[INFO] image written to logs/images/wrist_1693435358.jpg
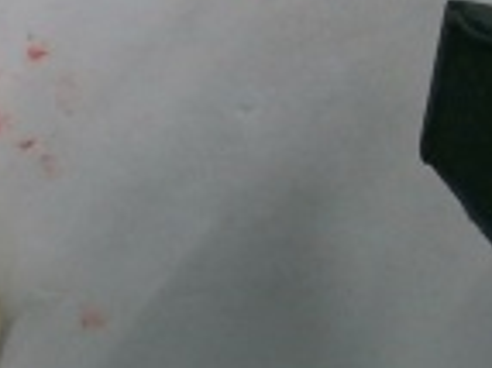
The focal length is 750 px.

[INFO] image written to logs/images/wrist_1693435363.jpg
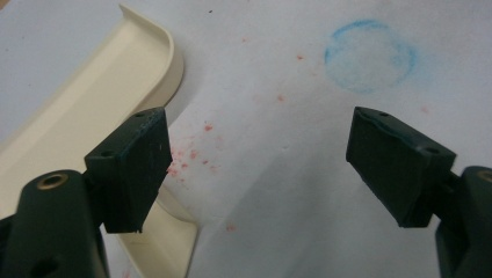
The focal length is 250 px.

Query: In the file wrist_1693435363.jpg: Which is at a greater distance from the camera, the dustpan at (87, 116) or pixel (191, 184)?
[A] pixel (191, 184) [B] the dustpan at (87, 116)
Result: B
